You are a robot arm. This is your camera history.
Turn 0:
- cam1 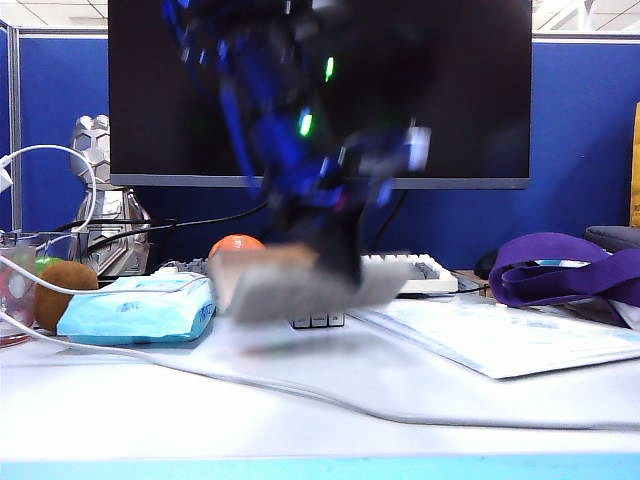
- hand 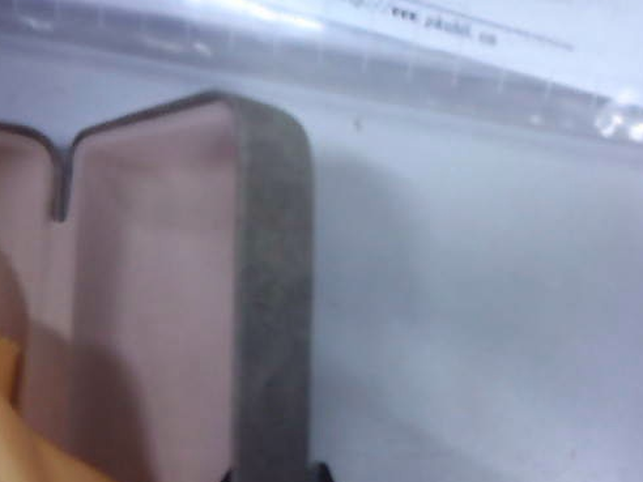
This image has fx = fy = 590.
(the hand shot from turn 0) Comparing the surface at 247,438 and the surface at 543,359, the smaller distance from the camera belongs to the surface at 247,438.
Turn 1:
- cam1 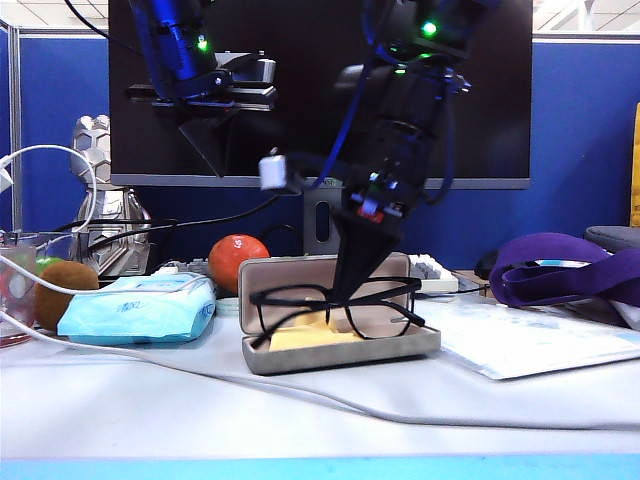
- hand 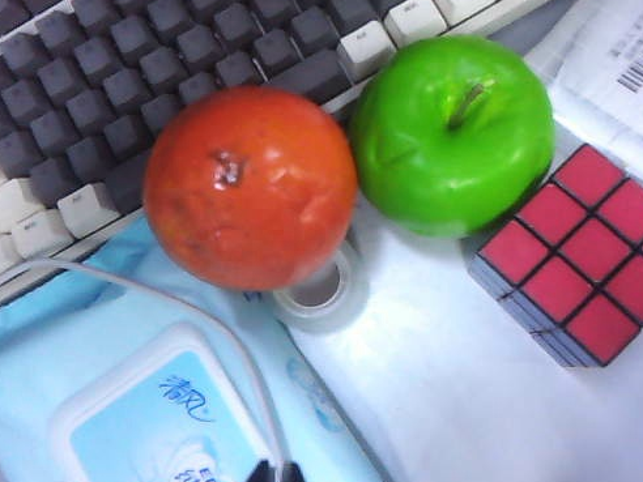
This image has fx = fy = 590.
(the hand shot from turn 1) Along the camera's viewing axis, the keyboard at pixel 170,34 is 10.2 inches out.
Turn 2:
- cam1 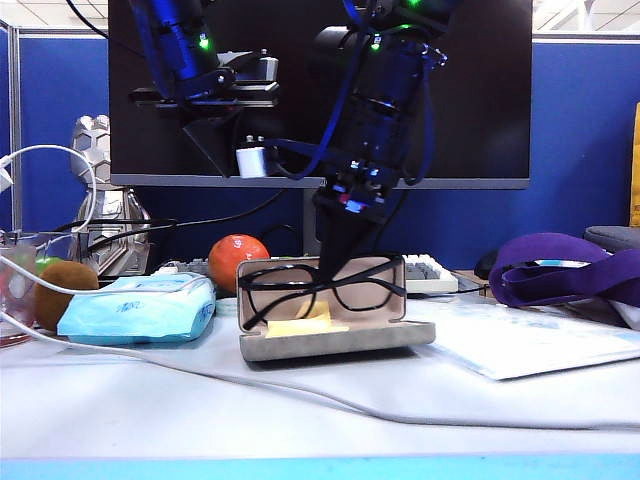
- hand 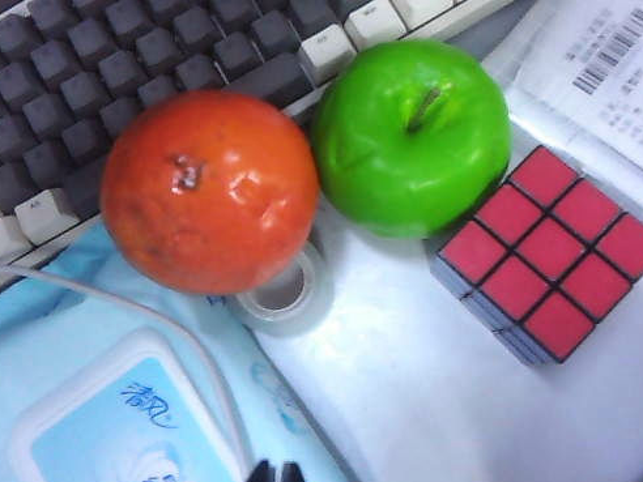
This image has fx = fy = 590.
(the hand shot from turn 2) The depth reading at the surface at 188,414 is 9.0 inches.
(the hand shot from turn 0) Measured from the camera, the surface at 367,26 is 5.3 inches away.
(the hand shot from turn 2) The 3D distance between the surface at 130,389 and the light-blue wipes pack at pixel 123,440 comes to 0.7 inches.
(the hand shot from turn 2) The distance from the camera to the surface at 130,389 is 9.2 inches.
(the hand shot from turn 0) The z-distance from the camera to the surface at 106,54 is 5.6 inches.
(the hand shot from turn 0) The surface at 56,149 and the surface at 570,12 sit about 4.9 inches from each other.
